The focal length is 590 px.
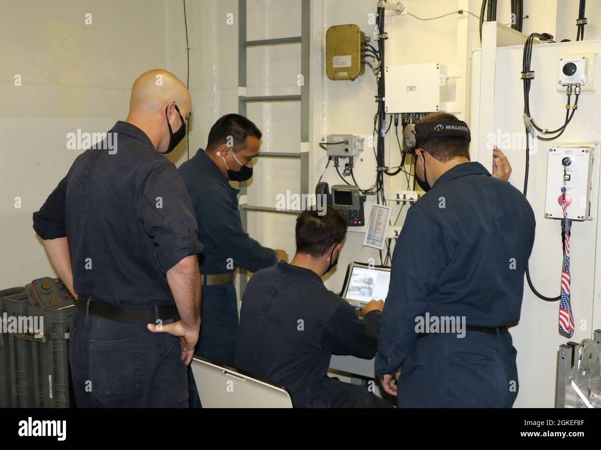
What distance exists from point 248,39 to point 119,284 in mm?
2864

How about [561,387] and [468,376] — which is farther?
[468,376]

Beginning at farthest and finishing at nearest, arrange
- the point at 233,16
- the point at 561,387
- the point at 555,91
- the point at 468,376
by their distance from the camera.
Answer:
the point at 233,16 → the point at 555,91 → the point at 468,376 → the point at 561,387

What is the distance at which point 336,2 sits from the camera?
160 inches

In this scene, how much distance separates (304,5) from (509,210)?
2483mm

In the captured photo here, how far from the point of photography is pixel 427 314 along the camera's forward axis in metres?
2.12

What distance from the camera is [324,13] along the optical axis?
4.09m

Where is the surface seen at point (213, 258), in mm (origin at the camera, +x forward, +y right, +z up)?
(3170, -465, -178)

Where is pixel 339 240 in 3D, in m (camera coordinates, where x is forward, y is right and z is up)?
(2.69, 0.18, -0.07)

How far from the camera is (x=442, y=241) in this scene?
2068 millimetres

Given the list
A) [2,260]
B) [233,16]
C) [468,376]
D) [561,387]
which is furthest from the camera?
[233,16]

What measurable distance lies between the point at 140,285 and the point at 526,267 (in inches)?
62.5

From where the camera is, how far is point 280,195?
4535 mm

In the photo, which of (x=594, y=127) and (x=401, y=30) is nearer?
(x=594, y=127)

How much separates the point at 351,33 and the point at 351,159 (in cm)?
83

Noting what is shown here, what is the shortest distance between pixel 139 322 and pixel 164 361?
0.60 feet

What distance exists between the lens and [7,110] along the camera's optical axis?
11.3 ft

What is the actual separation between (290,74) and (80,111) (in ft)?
4.88

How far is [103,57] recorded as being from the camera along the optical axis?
4017 millimetres

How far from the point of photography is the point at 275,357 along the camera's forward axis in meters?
2.38

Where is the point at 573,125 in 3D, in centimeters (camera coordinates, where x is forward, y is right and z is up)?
(244, 113, 41)

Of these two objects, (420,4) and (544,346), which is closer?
(544,346)

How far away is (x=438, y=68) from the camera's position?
3.52 metres
